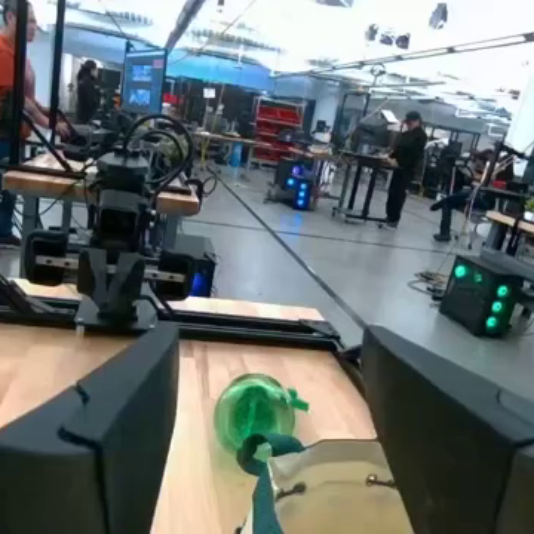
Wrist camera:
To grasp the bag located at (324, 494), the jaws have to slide right.
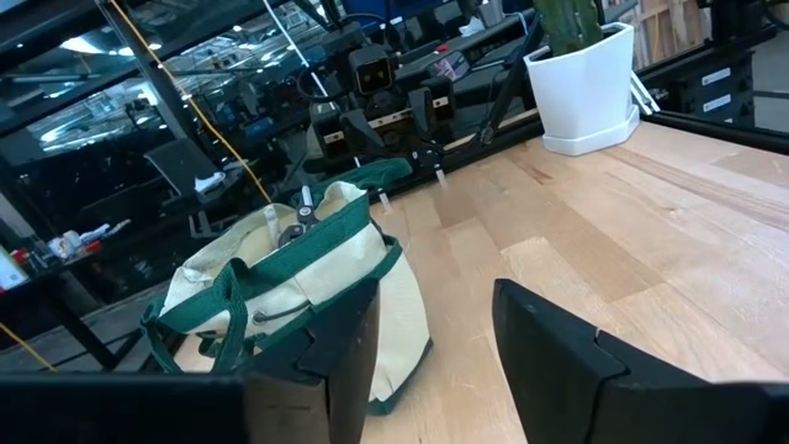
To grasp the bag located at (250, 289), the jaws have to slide left.
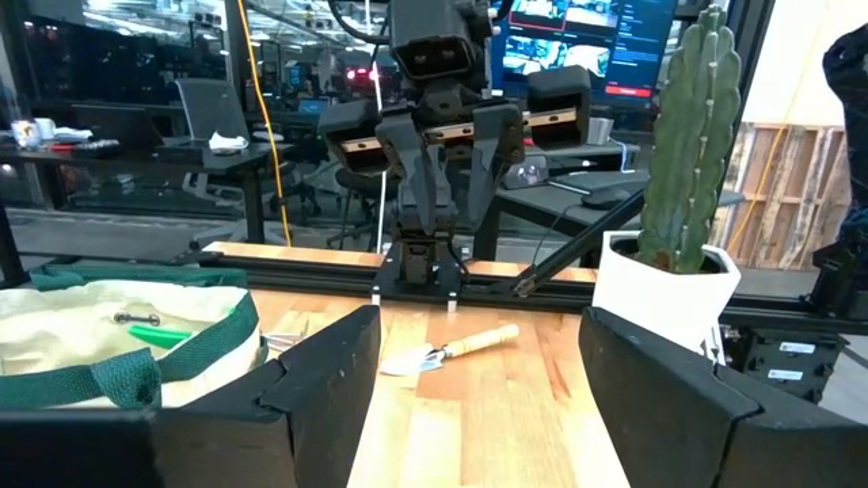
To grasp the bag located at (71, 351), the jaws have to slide left.
